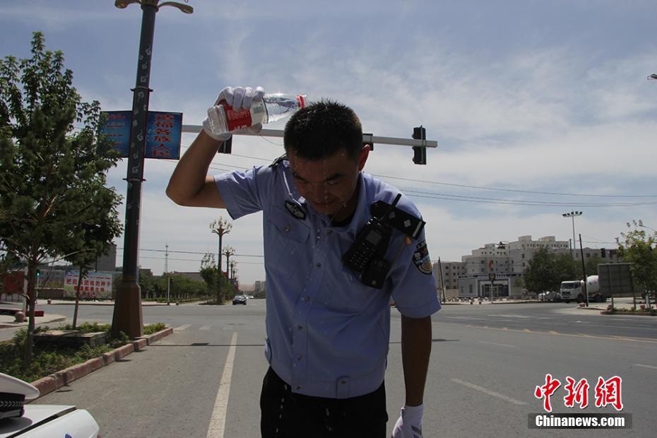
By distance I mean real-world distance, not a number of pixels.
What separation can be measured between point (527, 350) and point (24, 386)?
35.6 feet

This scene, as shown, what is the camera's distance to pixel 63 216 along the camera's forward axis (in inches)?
283

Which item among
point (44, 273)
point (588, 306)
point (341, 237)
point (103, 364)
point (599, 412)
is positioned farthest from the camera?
point (588, 306)

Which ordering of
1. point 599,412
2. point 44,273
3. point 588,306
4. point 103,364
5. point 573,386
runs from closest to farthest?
point 599,412 < point 573,386 < point 103,364 < point 44,273 < point 588,306

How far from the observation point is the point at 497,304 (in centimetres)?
5741

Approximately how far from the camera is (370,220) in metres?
1.91

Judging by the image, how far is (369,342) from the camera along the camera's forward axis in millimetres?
1862

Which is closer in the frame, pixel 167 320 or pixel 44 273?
pixel 44 273

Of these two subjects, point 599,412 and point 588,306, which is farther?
point 588,306

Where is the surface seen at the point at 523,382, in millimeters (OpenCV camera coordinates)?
(2858, 2393, 7078)

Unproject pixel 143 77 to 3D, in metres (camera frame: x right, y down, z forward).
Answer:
(-4.08, -3.13, 10.69)

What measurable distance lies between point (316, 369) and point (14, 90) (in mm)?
8456

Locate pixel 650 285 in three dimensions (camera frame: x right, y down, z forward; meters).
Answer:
(21.28, 4.36, 31.92)

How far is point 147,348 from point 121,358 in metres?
1.53

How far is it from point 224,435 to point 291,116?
3.70m

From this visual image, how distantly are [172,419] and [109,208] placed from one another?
4378mm

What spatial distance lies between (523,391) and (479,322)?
16132 mm

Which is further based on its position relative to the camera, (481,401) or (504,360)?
(504,360)

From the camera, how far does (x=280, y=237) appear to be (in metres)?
2.00

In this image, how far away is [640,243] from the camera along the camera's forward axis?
106 feet

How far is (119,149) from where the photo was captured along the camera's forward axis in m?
10.5

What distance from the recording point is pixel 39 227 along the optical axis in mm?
7035

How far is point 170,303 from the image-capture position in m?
51.8
